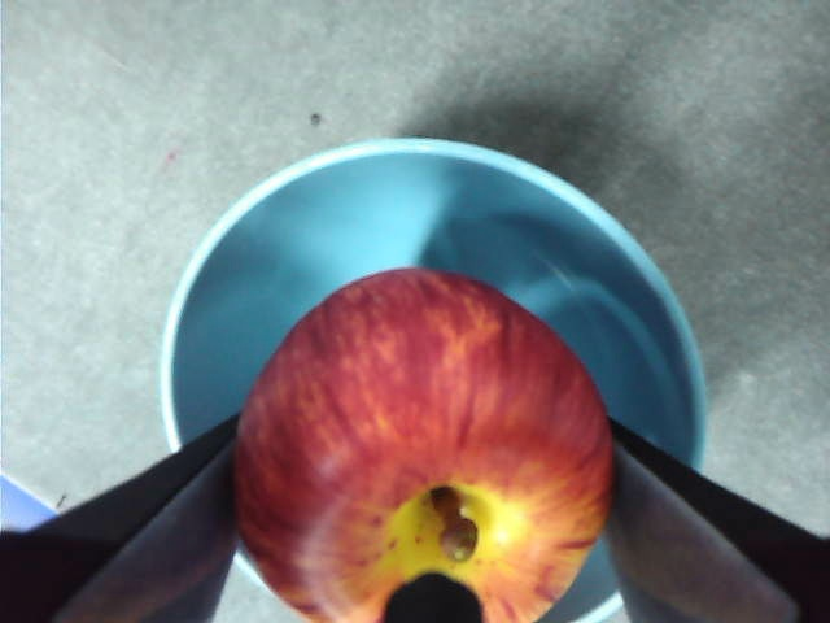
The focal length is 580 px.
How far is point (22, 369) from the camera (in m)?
0.218
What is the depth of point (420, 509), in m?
0.096
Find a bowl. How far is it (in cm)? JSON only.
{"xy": [355, 210], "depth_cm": 15.0}
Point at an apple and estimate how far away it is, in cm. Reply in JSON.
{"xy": [424, 431], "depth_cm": 8.7}
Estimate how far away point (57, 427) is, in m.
0.221
